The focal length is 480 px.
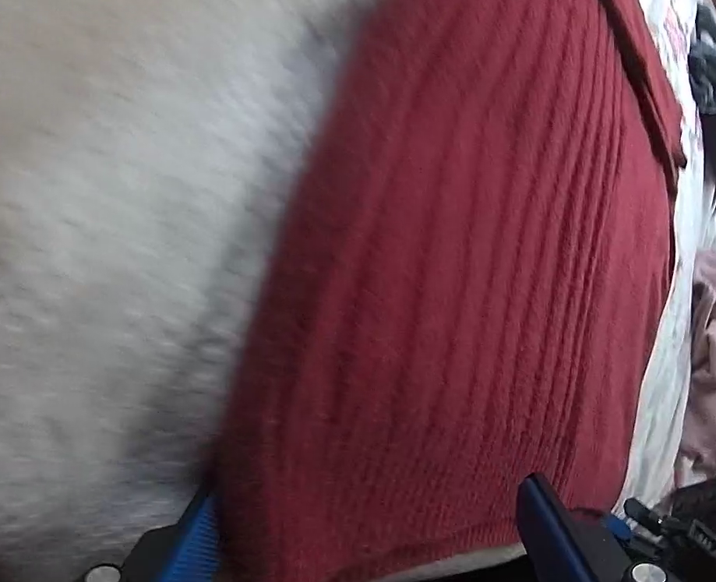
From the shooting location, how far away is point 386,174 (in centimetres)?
11.9

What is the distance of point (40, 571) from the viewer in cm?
6.9

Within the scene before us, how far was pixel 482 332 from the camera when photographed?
0.162 m

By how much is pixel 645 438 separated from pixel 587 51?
21.54 inches

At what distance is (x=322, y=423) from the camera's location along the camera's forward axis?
11.4 cm

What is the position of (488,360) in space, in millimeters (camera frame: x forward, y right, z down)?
(167, 47, 25)

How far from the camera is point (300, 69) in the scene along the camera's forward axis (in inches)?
3.82

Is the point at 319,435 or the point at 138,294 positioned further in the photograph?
the point at 319,435

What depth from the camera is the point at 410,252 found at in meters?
0.129

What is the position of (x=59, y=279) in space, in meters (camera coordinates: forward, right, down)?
(0.067, -0.048, -0.003)

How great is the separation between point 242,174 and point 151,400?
0.154ft

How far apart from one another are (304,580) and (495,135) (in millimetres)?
155

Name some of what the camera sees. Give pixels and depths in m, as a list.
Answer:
- dark red knitted garment (468, 261): 0.151 m
- white fleecy blanket (8, 175): 0.058 m

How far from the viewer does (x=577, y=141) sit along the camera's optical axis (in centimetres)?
22.2

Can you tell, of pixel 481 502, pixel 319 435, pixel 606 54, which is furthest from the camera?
pixel 606 54

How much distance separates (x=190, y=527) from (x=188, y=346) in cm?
3.7

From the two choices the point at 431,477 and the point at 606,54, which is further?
the point at 606,54

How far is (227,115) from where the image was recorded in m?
0.086
